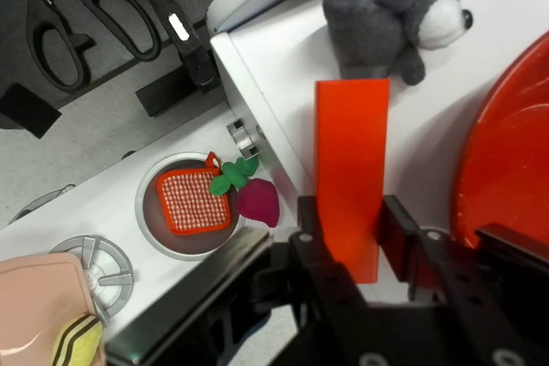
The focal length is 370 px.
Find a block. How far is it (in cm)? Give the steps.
Location: (351, 147)
Endpoints: (315, 180), (383, 181)
Size in the image = √((383 − 315)² + (181 − 180)²) = 68 px
Actual size ≈ 2.9 cm
Depth = focal length × actual size / size in the image = 370 × 2.9 / 68 = 15.8 cm
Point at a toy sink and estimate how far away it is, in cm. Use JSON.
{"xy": [192, 248], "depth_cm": 57.8}
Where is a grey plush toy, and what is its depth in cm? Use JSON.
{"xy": [371, 31], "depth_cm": 14.6}
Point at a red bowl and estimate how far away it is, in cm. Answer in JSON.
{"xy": [544, 168], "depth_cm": 18.5}
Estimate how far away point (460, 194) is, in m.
0.151
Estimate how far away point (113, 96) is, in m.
0.926
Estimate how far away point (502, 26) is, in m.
0.184
